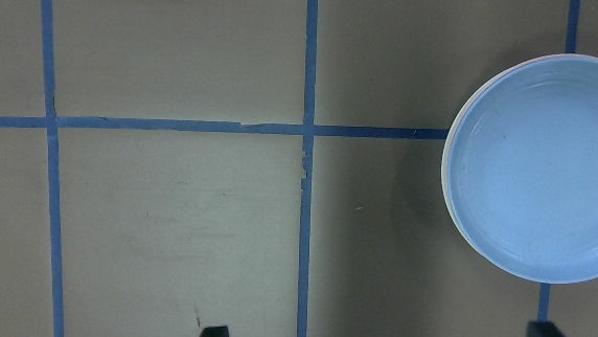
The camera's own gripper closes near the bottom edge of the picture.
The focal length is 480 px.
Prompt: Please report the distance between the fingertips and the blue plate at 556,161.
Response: Approx. 36.0 cm.

